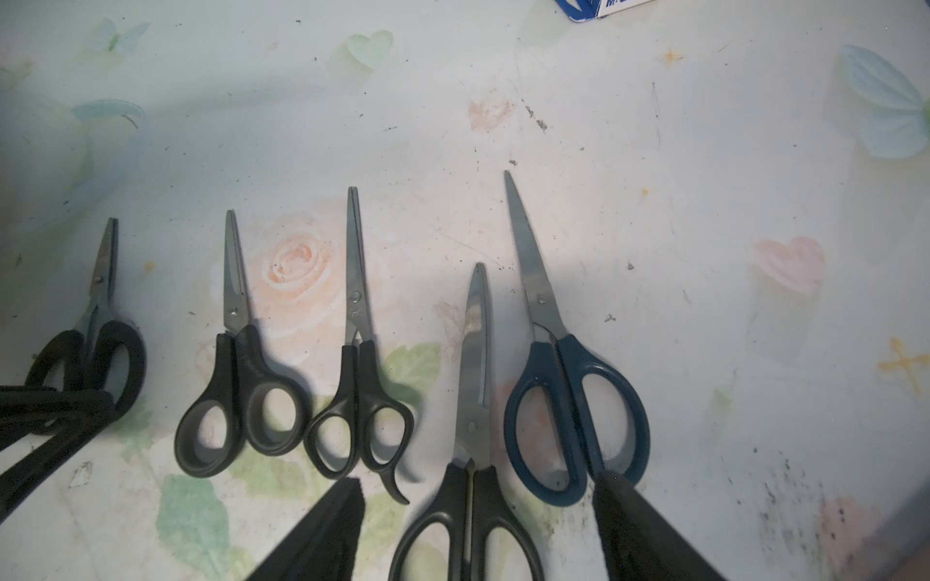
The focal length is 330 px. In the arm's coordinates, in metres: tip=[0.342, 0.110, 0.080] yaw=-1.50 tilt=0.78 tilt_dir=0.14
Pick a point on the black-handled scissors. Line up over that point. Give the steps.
Black-handled scissors: at (243, 380)
Going straight down, the gripper lands at: (476, 455)
Gap right in the picture ≈ -0.122 m
Gap up in the picture ≈ 0.032 m
Picture right, in the arm's axes = (cos(yaw), sin(yaw)) = (cos(-1.50), sin(-1.50)) = (0.071, -0.997)
Picture up, in the arm's axes = (-sin(yaw), cos(yaw)) = (0.997, 0.071)
Move = gap right * picture right + gap up * picture up = -0.122 * (0.071, -0.997) + 0.032 * (0.997, 0.071) = (0.023, 0.124) m
Target = tip + move = (0.342, 0.110) + (0.023, 0.124) = (0.365, 0.234) m
Length of the move = sqrt(0.023^2 + 0.124^2) = 0.126 m
Already lined up (within 0.02 m)? 0.126 >= 0.02, so no
